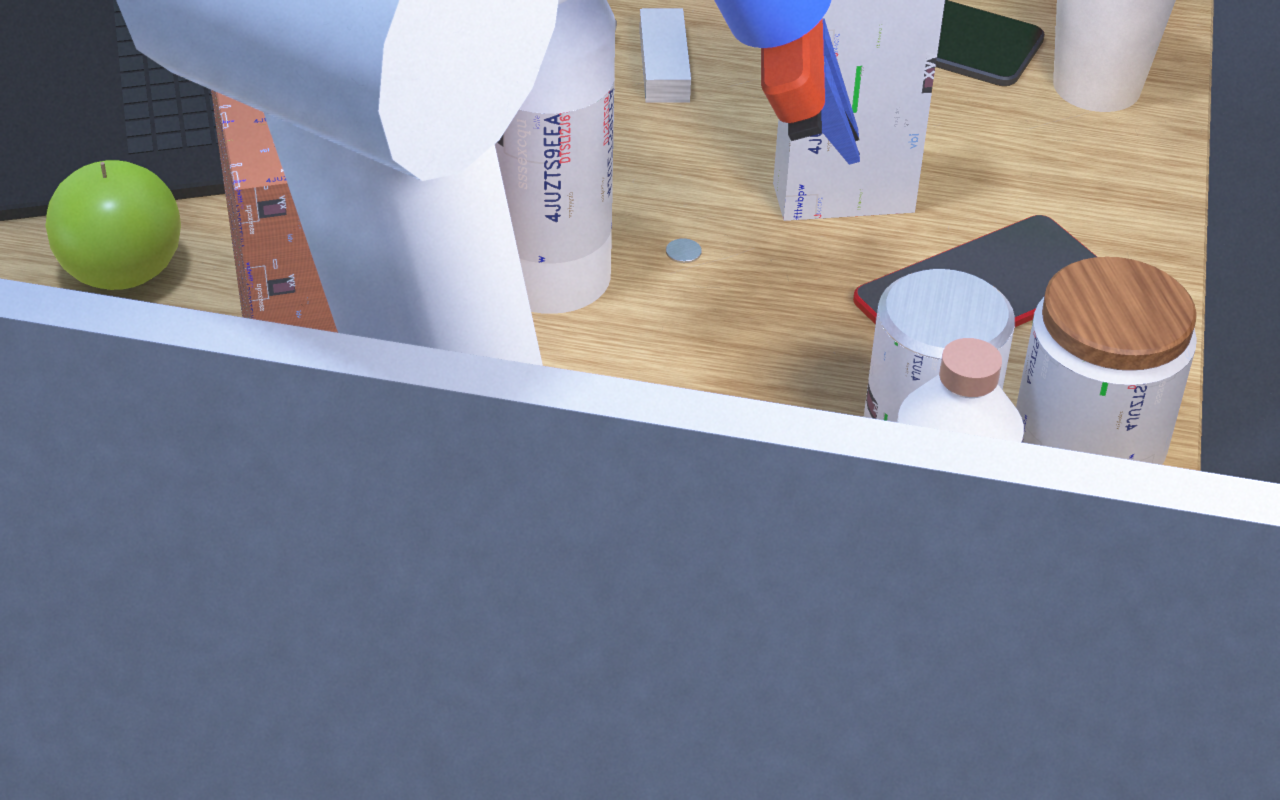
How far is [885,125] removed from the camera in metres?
1.345

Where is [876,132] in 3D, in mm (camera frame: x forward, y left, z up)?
(1348, -149, 168)

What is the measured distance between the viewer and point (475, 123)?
2.431 ft

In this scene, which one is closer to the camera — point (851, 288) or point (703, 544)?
point (703, 544)

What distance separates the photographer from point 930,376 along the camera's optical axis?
1147 mm

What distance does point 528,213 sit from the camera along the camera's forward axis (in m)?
1.266

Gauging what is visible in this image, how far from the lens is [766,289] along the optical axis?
1.339 m

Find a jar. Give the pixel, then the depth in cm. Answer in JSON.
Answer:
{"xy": [1108, 360], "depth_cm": 114.9}

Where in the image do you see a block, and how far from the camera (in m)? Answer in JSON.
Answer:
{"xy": [664, 56], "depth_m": 1.489}

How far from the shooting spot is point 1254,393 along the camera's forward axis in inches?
102.18

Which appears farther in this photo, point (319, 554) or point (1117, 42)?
point (1117, 42)

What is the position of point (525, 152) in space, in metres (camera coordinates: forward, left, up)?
(1.236, 0.066, 0.143)

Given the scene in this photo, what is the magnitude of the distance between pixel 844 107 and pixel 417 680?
49.0 cm

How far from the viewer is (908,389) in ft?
3.804

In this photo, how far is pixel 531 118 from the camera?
1218mm

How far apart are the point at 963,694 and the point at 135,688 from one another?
35.5 cm

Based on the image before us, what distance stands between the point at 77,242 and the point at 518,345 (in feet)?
1.633

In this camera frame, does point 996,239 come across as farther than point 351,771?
Yes

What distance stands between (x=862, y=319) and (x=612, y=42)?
241 millimetres
